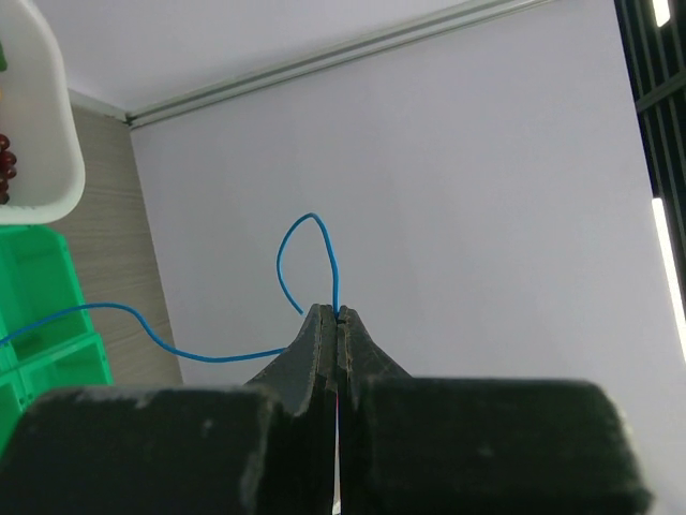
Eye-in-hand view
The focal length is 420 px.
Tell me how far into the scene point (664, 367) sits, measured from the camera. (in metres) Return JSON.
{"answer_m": 0.718}
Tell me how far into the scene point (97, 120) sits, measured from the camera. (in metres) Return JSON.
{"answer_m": 0.761}
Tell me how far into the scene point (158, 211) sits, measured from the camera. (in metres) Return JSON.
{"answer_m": 0.870}
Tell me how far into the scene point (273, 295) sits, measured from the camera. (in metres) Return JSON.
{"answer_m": 0.847}
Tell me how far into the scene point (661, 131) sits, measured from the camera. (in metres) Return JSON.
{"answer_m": 2.482}
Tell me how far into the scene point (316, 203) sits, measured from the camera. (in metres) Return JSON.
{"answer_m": 0.820}
